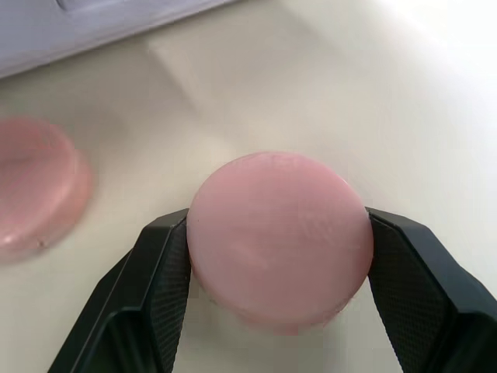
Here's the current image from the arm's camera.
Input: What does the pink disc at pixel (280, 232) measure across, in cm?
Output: about 4.8cm
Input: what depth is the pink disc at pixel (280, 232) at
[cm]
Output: about 7.9cm
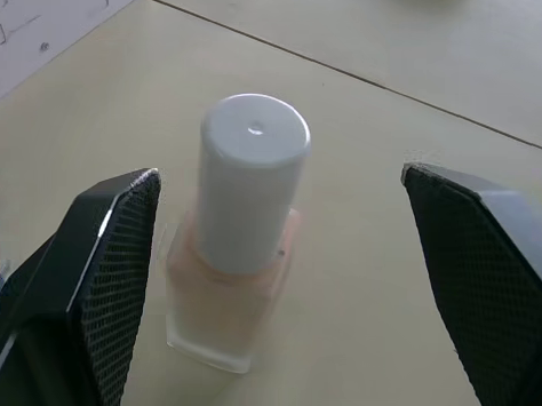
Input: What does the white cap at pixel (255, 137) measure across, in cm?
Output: about 2.2cm
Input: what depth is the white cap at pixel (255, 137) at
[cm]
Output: about 9.6cm
